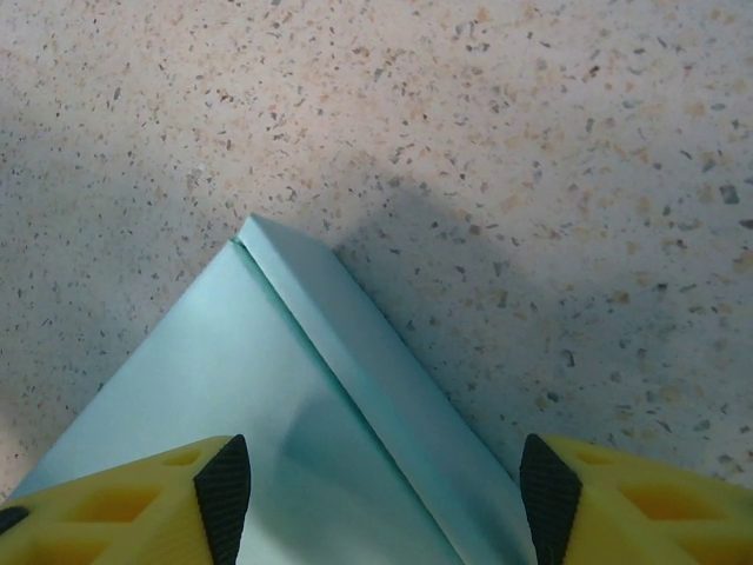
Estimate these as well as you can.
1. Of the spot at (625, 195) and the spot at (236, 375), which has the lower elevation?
The spot at (625, 195).
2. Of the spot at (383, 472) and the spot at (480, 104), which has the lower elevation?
The spot at (480, 104).
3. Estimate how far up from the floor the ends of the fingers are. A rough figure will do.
About 4 cm.
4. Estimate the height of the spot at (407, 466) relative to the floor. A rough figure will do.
About 4 cm.
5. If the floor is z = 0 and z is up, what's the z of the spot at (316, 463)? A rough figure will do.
About 4 cm.
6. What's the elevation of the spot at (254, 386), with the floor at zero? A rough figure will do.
About 4 cm.
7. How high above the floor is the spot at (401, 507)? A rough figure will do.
About 4 cm.
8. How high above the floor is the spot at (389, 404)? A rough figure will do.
About 4 cm.
